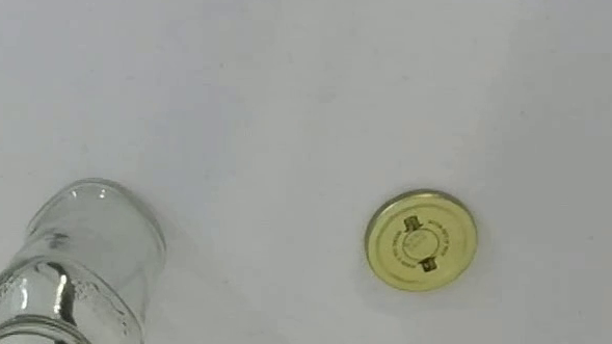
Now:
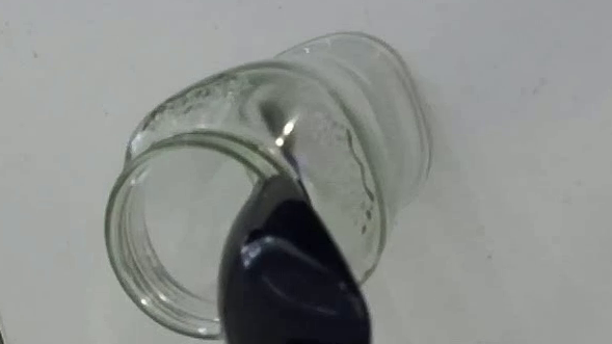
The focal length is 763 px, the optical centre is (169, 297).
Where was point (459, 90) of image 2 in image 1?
[164, 191]
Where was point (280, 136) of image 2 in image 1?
[57, 298]
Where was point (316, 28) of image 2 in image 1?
[60, 179]
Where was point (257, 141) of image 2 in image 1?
[44, 317]
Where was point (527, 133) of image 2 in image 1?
[215, 203]
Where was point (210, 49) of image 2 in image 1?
out of view
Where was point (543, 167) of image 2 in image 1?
[233, 220]
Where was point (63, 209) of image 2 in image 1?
out of view
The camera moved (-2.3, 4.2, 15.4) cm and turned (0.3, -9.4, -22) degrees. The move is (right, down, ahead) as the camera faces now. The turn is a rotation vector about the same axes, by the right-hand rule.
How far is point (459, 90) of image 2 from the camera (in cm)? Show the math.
Same point in image 1: (164, 191)
Lens distortion: small
With the camera's turn undone = (164, 191) rotated by (-0.3, 9.4, 22) degrees = (327, 223)
Disparity in y = 223 − 90 = 133 px
Pixels from centre = 223 − 297 = -74 px
Depth = (focal length × move down − pixels from centre × move ahead) / disparity = (763 × 4.2 − (-74) × 15.4) / 133 = (3204.6 − (-1139.6)) / 133 = 4344.2 / 133 = 32.7 cm
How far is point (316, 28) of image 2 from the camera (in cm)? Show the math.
Same point in image 1: (60, 179)
Lens distortion: small
With the camera's turn undone = (60, 179) rotated by (-0.3, 9.4, 22) degrees = (234, 175)
Disparity in y = 175 − 28 = 147 px
Pixels from centre = 175 − 297 = -122 px
Depth = (focal length × move down − pixels from centre × move ahead) / disparity = (763 × 4.2 − (-122) × 15.4) / 147 = (3204.6 − (-1878.8)) / 147 = 5083.4 / 147 = 34.6 cm
